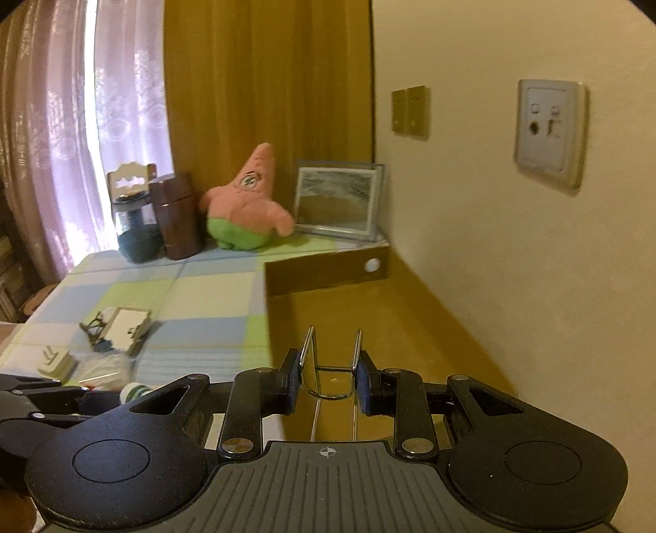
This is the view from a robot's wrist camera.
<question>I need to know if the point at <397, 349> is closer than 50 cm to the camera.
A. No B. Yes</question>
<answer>B</answer>
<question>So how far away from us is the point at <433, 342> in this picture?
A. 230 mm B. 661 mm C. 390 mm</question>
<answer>C</answer>
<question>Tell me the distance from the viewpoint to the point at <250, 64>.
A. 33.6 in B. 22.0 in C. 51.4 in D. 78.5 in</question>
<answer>B</answer>
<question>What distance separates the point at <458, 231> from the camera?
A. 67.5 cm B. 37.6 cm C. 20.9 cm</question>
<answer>B</answer>
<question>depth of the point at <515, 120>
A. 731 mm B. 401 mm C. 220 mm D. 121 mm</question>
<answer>C</answer>
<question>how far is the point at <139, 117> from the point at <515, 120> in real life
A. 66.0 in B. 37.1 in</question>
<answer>A</answer>
